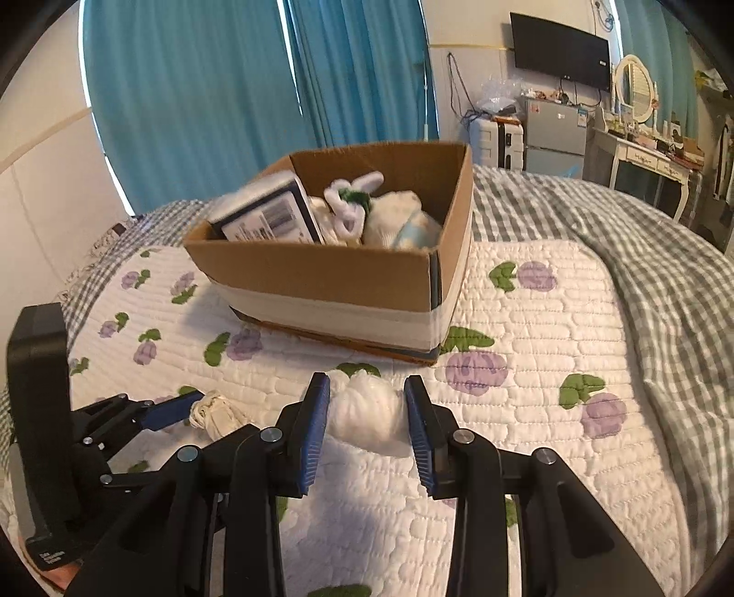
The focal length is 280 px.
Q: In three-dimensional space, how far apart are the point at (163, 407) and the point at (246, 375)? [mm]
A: 92
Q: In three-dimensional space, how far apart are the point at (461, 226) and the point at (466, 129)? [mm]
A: 1881
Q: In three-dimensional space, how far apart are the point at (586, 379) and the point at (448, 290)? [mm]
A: 144
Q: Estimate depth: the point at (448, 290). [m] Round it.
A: 0.17
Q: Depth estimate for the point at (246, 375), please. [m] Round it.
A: 0.24
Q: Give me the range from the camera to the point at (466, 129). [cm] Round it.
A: 154
